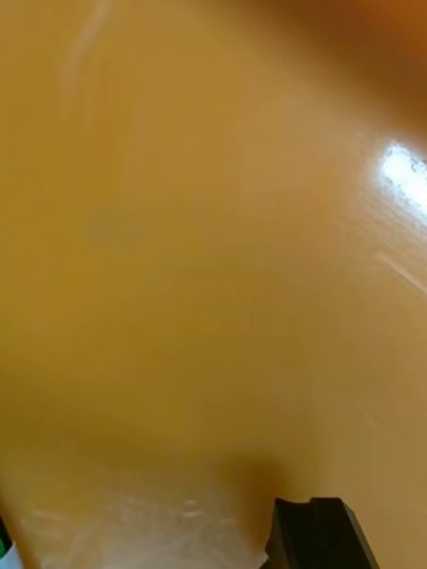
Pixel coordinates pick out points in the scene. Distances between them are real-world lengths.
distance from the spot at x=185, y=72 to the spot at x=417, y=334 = 5.3 centimetres
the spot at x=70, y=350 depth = 10.0 centimetres
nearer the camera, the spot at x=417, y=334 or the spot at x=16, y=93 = The spot at x=16, y=93
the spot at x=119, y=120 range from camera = 9.2 centimetres
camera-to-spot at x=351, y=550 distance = 9.7 centimetres
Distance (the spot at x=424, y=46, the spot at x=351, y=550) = 6.8 centimetres
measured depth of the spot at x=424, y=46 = 9.7 centimetres
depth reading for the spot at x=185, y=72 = 9.3 centimetres
